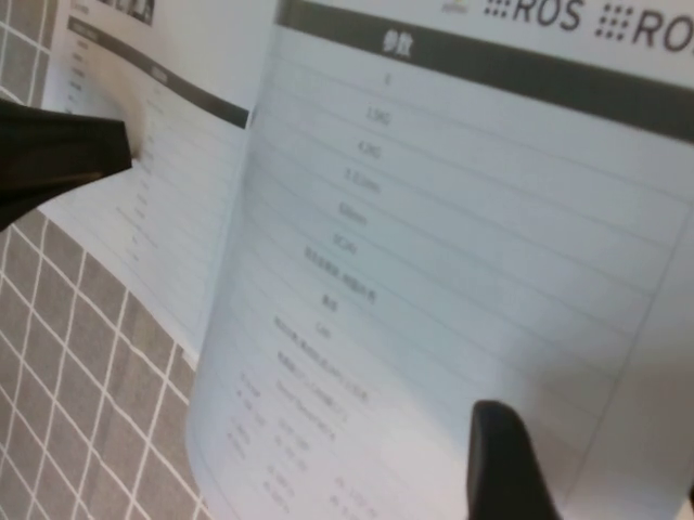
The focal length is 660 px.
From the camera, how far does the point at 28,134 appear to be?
0.297 m

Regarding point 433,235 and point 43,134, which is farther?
point 43,134

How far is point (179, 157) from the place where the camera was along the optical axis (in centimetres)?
30.5

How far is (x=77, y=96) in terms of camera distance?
1.198ft

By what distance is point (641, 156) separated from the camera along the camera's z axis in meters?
0.125

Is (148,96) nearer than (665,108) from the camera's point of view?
No

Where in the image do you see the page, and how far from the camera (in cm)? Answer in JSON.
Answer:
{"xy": [434, 249], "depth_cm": 15.9}

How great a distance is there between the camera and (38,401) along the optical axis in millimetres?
437

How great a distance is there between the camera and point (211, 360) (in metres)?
0.235

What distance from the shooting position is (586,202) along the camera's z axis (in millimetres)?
133

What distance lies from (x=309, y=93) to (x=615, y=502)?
5.22 inches

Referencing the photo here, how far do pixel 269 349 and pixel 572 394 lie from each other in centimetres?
9.9

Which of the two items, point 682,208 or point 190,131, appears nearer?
point 682,208

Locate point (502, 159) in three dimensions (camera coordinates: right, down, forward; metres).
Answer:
(0.035, -0.025, 0.145)

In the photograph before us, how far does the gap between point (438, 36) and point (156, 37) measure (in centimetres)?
19.3

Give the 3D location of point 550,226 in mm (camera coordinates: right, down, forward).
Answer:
(43, -10, 138)

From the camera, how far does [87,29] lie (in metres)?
0.351

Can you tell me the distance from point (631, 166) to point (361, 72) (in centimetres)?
7.9
